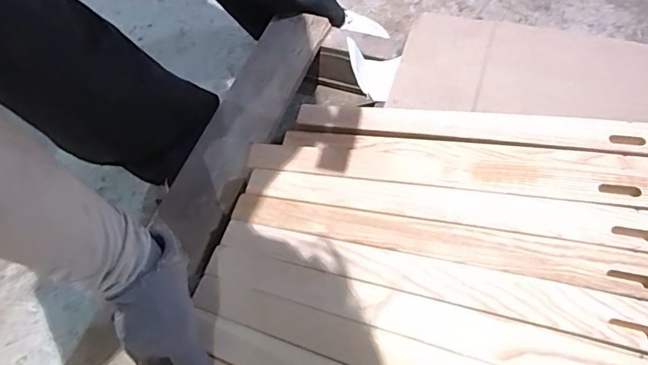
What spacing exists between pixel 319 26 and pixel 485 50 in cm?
26.0

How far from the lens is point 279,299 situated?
0.48m

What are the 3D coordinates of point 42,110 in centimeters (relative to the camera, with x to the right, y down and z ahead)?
(-20.5, -5.5, 37.7)

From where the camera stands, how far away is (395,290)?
0.46 metres

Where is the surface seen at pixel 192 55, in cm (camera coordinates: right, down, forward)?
(-24.2, -24.2, 91.6)

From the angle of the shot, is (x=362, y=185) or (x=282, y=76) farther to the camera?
(x=282, y=76)

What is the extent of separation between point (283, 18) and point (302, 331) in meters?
0.50

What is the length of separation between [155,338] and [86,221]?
12.6 cm

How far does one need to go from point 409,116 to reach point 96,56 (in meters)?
0.34

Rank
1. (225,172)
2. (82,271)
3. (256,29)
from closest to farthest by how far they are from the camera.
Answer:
1. (82,271)
2. (225,172)
3. (256,29)

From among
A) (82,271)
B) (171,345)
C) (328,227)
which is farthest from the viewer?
(328,227)

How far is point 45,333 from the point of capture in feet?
2.33

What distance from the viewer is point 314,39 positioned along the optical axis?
731 mm

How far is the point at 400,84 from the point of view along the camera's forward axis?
2.169ft

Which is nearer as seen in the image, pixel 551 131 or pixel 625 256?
pixel 625 256

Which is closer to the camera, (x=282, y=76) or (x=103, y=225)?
(x=103, y=225)

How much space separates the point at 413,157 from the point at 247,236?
0.652ft

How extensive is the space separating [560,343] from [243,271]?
303mm

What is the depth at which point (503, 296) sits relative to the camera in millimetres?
432

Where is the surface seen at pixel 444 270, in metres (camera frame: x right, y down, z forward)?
(0.117, 0.083, 0.455)

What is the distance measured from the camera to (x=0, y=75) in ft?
1.18

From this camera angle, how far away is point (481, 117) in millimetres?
575

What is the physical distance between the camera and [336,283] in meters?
0.47
